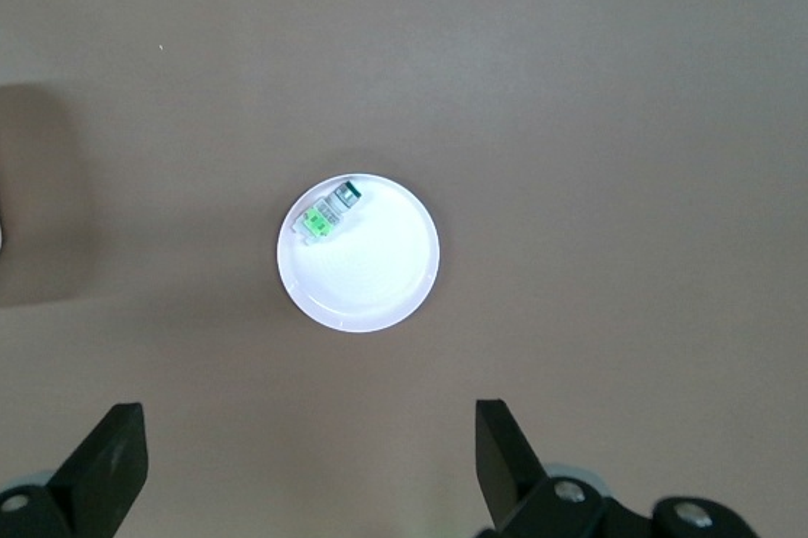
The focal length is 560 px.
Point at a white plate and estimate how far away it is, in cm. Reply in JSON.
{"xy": [382, 280], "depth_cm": 65.9}
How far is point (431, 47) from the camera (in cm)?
62.2
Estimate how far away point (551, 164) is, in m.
0.638
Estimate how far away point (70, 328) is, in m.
0.677
